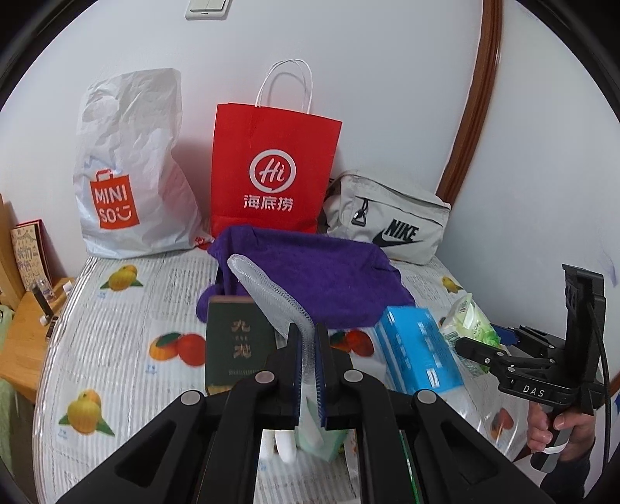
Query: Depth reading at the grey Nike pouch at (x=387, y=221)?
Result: 51.6cm.
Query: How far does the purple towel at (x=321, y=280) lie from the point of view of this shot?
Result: 44.3cm.
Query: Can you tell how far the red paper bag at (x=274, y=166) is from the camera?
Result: 40.2cm.
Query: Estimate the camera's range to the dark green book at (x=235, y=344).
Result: 23.6cm.
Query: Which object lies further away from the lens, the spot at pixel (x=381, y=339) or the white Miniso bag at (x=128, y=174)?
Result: The spot at pixel (x=381, y=339).
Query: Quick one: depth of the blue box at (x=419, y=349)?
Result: 28.9cm.
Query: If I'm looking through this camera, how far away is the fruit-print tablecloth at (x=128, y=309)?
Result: 28.7cm.
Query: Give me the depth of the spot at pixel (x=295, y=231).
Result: 49.2cm.
